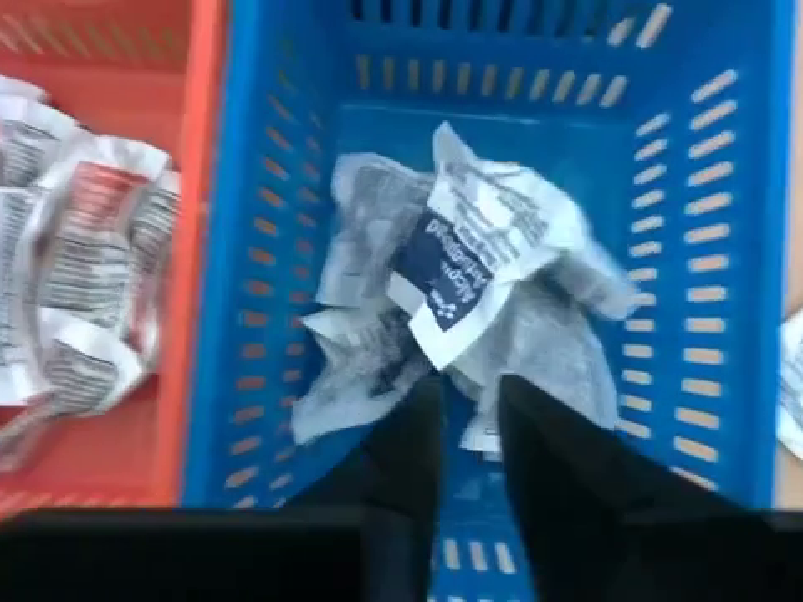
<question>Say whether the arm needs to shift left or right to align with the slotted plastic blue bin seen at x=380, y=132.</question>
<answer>Left</answer>
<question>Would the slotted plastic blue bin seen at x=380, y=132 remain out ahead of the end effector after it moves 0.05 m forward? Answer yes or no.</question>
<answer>Yes</answer>
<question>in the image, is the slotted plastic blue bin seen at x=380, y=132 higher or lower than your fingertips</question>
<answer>Higher</answer>
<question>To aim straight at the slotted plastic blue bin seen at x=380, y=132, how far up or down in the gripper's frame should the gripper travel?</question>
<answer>Up 0.047 m</answer>
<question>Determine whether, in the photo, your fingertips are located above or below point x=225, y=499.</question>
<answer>Above</answer>
